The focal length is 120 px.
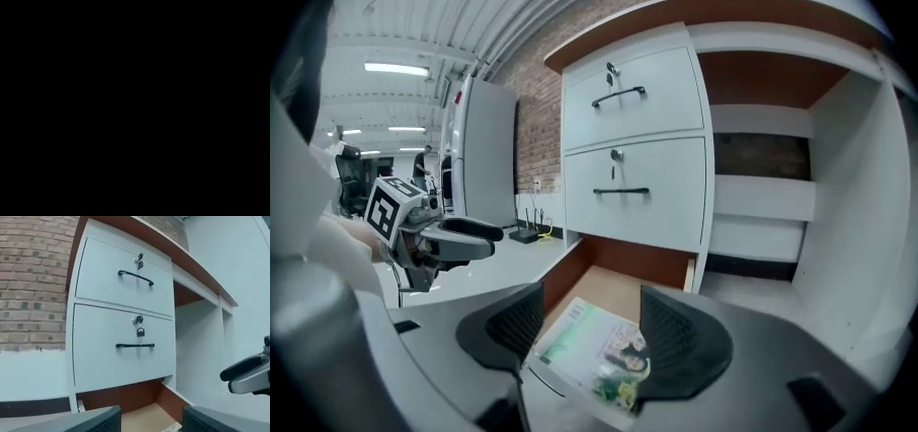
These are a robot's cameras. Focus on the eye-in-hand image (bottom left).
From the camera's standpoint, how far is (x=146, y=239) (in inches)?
15.17

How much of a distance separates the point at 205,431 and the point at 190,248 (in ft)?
7.295

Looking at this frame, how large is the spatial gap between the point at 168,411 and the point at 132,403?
0.440ft

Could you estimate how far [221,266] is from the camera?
1245 mm

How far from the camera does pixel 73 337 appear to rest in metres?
0.240

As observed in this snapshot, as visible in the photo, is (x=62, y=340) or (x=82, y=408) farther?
(x=62, y=340)

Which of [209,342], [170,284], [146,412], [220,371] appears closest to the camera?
[146,412]

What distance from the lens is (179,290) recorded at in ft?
2.266

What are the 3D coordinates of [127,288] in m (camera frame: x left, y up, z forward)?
(0.022, 0.096, 0.327)

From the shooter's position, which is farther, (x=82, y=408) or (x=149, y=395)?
(x=149, y=395)

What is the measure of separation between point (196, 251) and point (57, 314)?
6.265ft

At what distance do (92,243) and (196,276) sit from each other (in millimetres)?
496

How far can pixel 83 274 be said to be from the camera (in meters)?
0.271

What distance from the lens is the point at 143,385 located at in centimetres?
36.7

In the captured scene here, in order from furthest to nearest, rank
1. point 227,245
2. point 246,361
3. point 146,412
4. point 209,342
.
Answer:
point 227,245, point 209,342, point 146,412, point 246,361

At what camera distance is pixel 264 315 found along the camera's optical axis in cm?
79.6

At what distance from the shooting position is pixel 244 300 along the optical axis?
3.215 ft

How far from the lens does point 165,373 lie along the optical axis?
1.146ft

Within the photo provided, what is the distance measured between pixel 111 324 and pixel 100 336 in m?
0.039

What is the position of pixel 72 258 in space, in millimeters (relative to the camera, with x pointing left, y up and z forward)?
(257, 273, 465)

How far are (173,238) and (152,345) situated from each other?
1800 millimetres

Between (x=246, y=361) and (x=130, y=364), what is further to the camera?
(x=130, y=364)

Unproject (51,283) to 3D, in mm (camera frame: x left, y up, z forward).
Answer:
(522, 269, 705)
